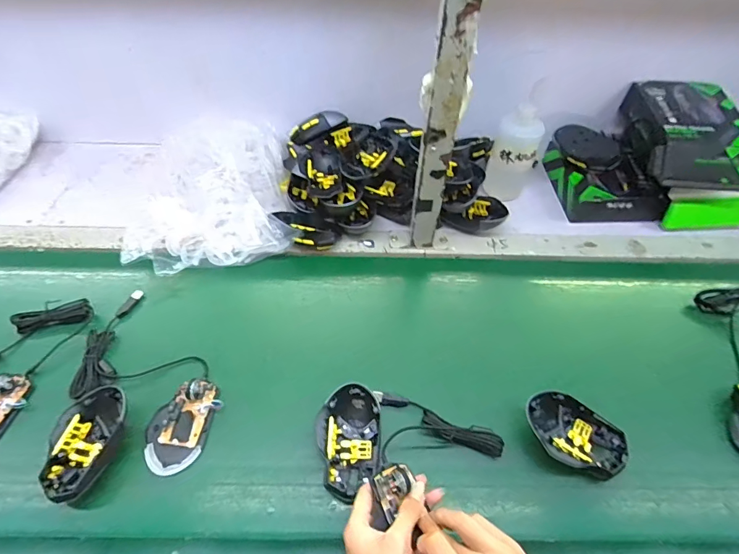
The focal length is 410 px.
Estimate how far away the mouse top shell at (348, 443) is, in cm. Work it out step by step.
Opposite edges: (348, 383), (348, 504)
True size ≈ 14.2 cm
Size in pixels = 504 - 383 = 121 px
Depth = focal length × true size / size in pixels = 410 × 14.2 / 121 = 48.1 cm
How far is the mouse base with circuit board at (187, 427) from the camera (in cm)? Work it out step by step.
Opposite edges: (202, 378), (158, 476)
True size ≈ 13.0 cm
Size in pixels = √((202 - 158)² + (476 - 378)²) = 107 px
Depth = focal length × true size / size in pixels = 410 × 13.0 / 107 = 49.8 cm
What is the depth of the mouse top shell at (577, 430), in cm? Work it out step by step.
Opposite edges: (527, 401), (624, 468)
True size ≈ 14.2 cm
Size in pixels = √((624 - 527)² + (468 - 401)²) = 118 px
Depth = focal length × true size / size in pixels = 410 × 14.2 / 118 = 49.3 cm
